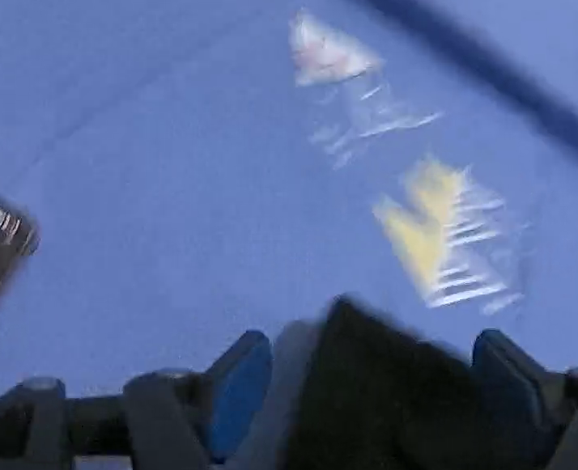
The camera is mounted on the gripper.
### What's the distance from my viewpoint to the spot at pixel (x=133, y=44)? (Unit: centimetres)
approximately 34.1 centimetres

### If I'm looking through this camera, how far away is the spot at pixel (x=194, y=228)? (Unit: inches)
approximately 10.8 inches

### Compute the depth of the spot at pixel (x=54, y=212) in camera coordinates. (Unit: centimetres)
approximately 24.9 centimetres

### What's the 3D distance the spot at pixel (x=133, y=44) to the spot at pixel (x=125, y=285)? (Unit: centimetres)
approximately 16.7 centimetres

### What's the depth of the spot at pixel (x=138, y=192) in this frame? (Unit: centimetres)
approximately 27.5 centimetres

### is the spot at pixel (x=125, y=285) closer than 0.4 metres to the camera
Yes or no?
yes

